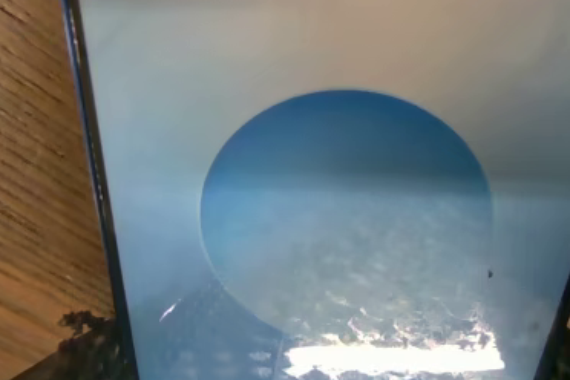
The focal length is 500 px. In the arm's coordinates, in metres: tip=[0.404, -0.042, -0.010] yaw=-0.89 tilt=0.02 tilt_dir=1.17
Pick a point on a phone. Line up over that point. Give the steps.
Phone: at (365, 63)
Going straight down, the gripper lands at: (339, 349)
Offset right in the picture ≈ 0.003 m
Offset up in the picture ≈ 0.057 m
Picture right, in the arm's axes = (cos(yaw), sin(yaw)) = (cos(-0.89), sin(-0.89)) = (0.629, -0.777)
Picture up, in the arm's axes = (-sin(yaw), cos(yaw)) = (0.777, 0.629)
Move = offset right * picture right + offset up * picture up = 0.003 * (0.629, -0.777) + 0.057 * (0.777, 0.629) = (0.046, 0.034) m
New position = tip + move = (0.404, -0.042) + (0.046, 0.034) = (0.450, -0.008) m
Length of the move = sqrt(0.046^2 + 0.034^2) = 0.057 m
Lined up before moving (within 0.02 m)? 0.057 >= 0.02, so no
